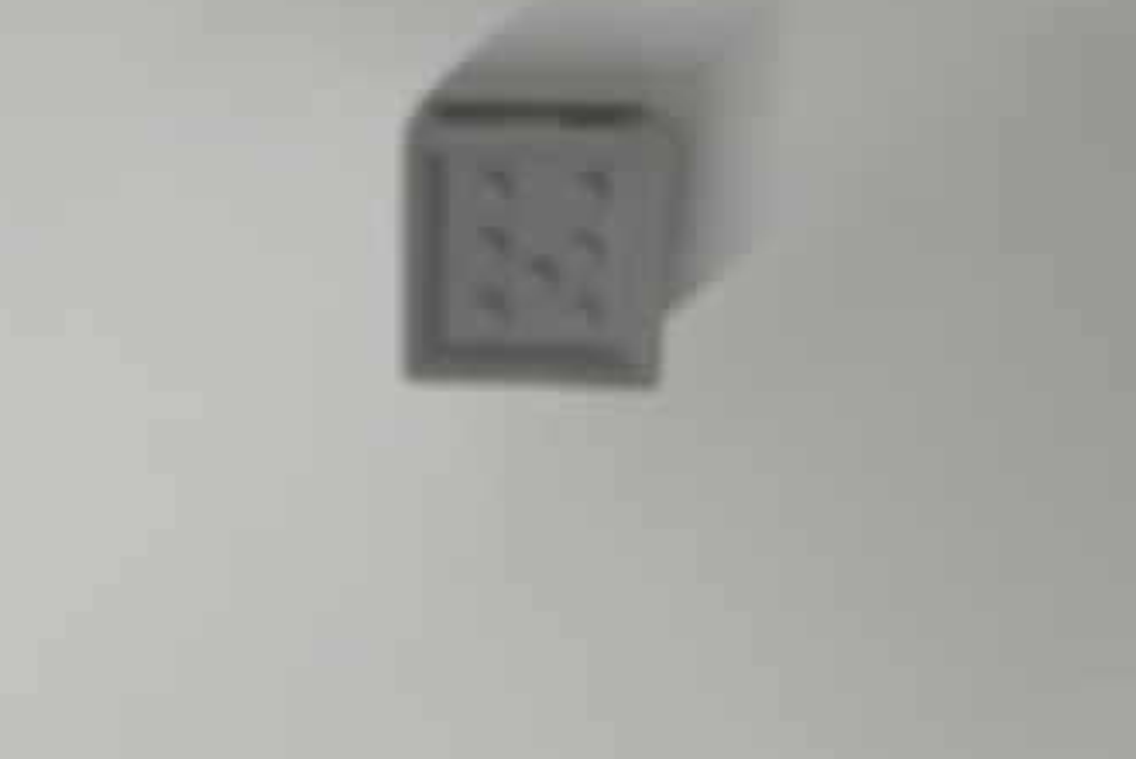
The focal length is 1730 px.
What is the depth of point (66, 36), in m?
0.394
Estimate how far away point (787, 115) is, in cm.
39.8
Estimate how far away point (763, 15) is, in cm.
39.1
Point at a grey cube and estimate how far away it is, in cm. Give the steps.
Position in the image: (540, 207)
Edge pixels: (406, 243), (674, 243)
Size in pixels = 674 − 406 = 268 px
Actual size ≈ 5.5 cm
Distance from the camera = focal length × actual size ÷ size in pixels = 1730 × 5.5 ÷ 268 = 35.5 cm
